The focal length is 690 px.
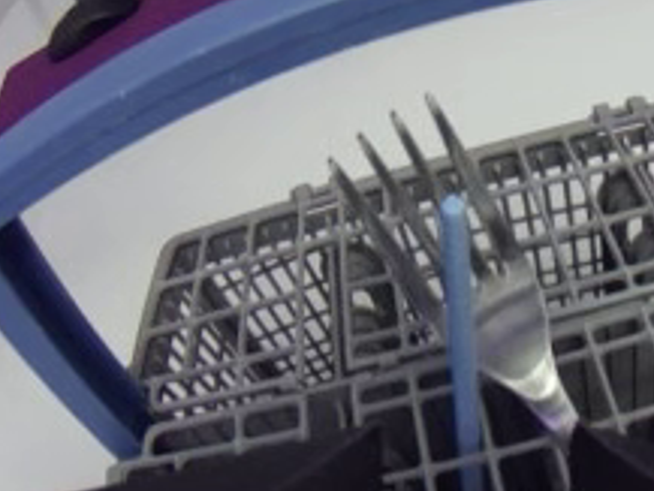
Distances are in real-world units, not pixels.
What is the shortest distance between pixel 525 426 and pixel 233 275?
104mm

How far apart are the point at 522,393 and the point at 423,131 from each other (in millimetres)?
306

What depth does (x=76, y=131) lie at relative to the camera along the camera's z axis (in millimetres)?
102

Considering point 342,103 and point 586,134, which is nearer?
point 586,134

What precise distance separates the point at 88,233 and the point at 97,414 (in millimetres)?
345

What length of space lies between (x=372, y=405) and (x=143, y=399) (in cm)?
6.3

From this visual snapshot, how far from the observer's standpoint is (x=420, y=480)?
14.3 centimetres

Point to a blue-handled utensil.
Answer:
(459, 326)

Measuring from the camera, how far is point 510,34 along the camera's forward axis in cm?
47.1

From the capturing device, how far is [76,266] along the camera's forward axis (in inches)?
18.10

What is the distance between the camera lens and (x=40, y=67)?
77.2 cm

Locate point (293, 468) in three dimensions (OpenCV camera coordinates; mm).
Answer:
(-6, 33, 98)

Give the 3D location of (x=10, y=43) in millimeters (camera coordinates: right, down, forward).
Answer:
(-486, -293, 918)

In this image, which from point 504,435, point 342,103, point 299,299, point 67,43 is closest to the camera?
point 504,435

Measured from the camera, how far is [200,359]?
0.633 feet

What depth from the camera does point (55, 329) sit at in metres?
0.146

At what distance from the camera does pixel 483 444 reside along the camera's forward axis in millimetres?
138
